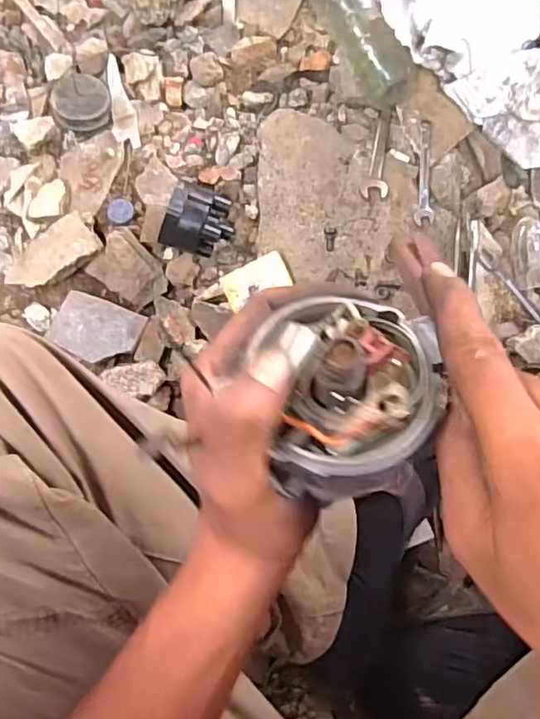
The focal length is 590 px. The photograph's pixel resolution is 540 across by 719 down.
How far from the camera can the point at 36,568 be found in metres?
0.293

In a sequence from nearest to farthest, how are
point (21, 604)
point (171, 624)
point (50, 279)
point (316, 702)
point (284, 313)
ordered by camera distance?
1. point (284, 313)
2. point (171, 624)
3. point (21, 604)
4. point (316, 702)
5. point (50, 279)

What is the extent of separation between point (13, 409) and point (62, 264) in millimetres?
375

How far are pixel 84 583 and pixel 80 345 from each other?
0.372m

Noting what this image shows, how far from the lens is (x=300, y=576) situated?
0.437 meters

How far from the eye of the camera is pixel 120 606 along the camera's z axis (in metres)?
0.316

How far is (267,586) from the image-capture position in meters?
0.248

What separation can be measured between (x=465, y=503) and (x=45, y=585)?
0.676 ft

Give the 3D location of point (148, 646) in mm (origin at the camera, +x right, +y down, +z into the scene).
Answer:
(-53, 125, 264)

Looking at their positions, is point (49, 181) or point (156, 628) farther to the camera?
point (49, 181)

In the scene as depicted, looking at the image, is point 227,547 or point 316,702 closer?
point 227,547

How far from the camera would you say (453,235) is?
25.04 inches

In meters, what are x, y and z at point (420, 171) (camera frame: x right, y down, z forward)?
(0.164, -0.207, 0.641)

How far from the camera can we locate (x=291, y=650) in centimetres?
46.3

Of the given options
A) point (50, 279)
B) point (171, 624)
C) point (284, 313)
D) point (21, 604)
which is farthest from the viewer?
point (50, 279)

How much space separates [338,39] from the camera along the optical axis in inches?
25.54

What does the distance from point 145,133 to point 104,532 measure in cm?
51.7

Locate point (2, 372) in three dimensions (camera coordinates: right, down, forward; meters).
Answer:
(-0.136, 0.006, 0.301)

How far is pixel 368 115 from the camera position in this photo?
0.668 m

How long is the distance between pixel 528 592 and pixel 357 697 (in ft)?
1.432

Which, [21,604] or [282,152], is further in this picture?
[282,152]

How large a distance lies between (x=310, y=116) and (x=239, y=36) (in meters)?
0.137

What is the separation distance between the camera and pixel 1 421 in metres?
0.292
